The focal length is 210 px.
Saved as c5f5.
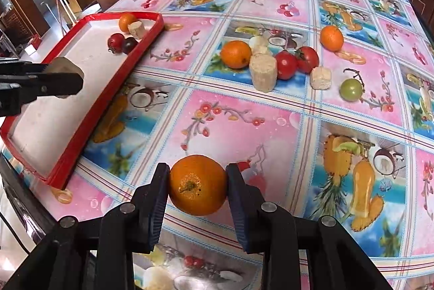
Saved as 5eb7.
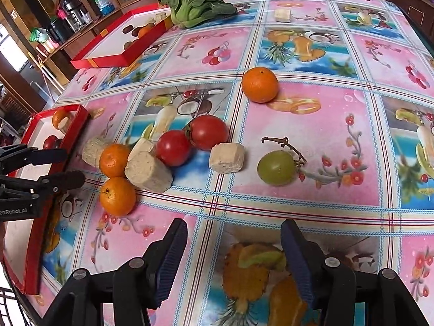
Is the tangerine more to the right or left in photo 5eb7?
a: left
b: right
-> a
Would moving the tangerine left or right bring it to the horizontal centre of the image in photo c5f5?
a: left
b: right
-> a
